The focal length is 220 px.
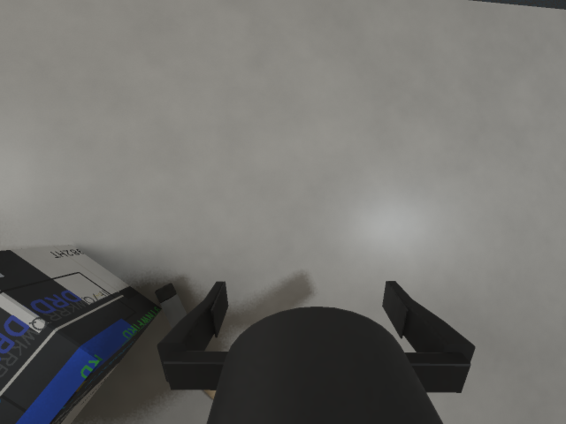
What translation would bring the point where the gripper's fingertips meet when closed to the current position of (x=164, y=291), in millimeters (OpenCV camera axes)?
(-105, 5, 18)

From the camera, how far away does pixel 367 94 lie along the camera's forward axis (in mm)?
217

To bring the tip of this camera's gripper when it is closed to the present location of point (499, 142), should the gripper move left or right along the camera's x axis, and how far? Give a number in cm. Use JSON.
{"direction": "right", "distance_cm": 21.8}

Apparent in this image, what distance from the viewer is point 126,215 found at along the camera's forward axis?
0.178 metres

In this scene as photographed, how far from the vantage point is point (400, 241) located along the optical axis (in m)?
0.209

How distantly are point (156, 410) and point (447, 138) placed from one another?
36.1cm

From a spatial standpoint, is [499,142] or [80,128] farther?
[499,142]

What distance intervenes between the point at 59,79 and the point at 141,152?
8.8 centimetres

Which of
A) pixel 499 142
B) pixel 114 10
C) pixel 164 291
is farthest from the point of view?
pixel 499 142

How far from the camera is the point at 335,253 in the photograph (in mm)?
200

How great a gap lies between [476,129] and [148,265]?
0.347 metres

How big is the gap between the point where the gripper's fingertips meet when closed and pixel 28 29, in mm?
307

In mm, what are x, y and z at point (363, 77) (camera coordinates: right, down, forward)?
(80, -135, 218)

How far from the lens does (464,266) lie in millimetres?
216

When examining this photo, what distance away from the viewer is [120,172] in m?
0.180

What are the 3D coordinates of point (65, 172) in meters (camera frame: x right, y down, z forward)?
(-0.175, -0.032, 0.174)

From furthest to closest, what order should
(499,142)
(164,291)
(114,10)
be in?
(499,142)
(114,10)
(164,291)

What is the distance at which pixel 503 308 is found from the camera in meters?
0.219

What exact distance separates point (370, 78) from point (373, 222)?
0.145m

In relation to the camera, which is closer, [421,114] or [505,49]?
[421,114]

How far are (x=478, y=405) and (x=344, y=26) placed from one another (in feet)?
1.292

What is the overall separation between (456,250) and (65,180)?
0.357 m

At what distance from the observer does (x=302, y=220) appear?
19.8 centimetres

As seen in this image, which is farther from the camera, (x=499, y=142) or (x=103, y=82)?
(x=499, y=142)

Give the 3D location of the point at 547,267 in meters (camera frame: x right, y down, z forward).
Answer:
(0.281, 0.059, 0.230)

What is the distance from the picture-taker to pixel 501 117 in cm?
23.7
